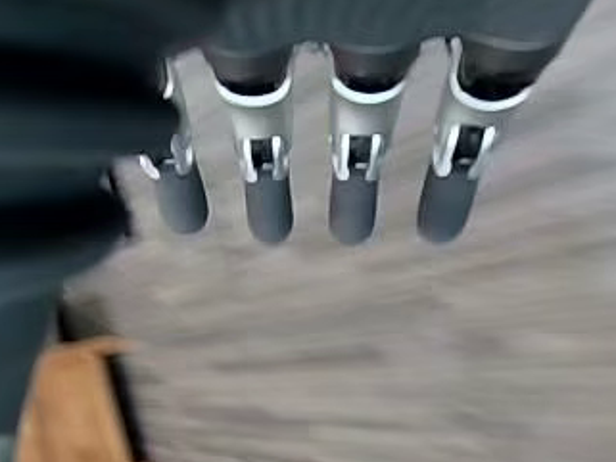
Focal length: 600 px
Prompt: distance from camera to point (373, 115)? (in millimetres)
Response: approx. 156 millimetres

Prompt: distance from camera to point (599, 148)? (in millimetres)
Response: approx. 608 millimetres

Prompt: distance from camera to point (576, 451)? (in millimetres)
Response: approx. 667 millimetres

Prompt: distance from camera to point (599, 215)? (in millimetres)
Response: approx. 616 millimetres

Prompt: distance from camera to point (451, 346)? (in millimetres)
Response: approx. 755 millimetres

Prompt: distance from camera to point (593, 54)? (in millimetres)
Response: approx. 601 millimetres

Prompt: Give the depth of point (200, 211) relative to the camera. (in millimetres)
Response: approx. 194 millimetres

